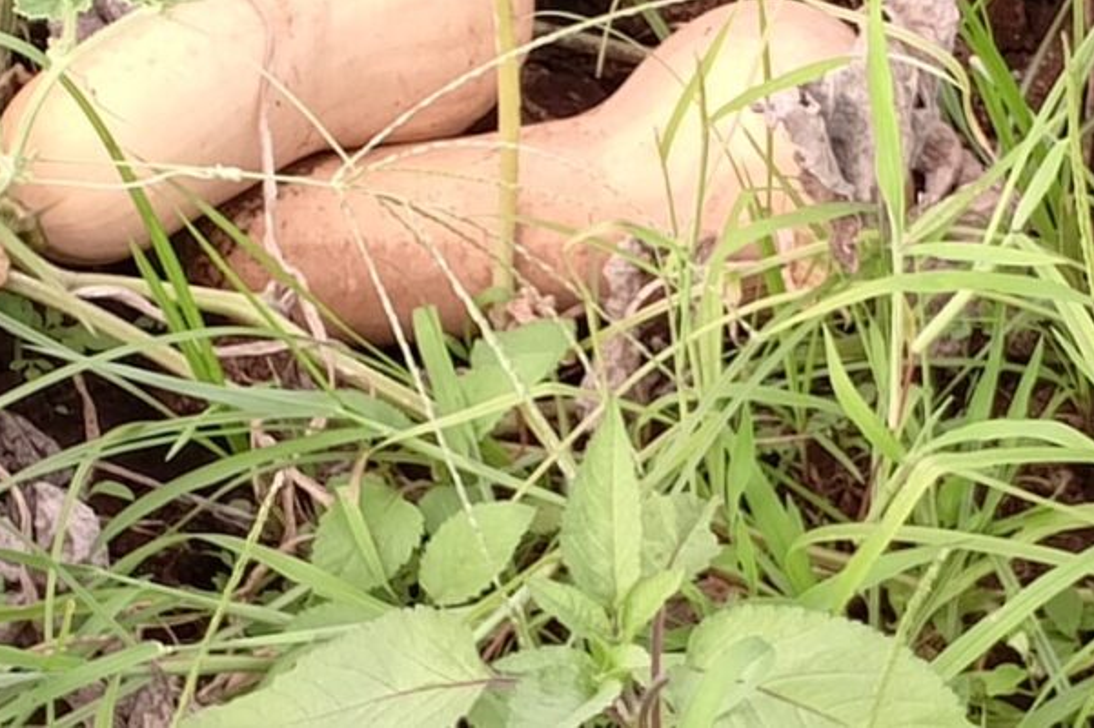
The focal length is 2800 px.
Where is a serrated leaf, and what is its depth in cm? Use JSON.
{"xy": [605, 515], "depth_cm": 88.3}
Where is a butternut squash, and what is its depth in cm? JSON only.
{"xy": [563, 181], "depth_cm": 115.2}
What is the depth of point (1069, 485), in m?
1.081
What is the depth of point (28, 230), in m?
1.118
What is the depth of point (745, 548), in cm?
100.9
